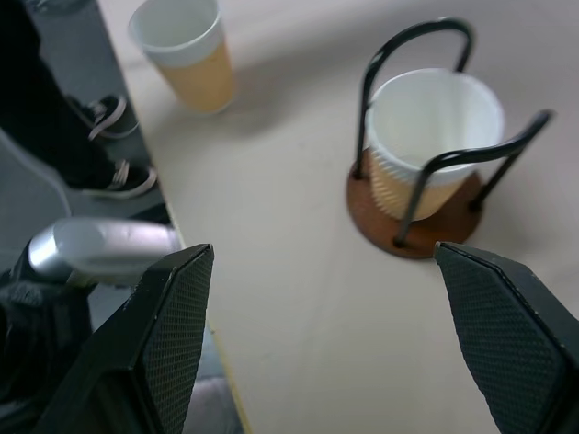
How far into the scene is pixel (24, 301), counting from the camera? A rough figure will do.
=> 33 cm.
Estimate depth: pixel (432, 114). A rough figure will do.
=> 23 cm.
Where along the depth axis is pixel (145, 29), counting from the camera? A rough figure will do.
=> 29 cm.
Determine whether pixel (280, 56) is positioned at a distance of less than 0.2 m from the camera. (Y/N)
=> N.
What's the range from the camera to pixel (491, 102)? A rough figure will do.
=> 20 cm.
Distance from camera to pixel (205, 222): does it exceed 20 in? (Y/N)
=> N.
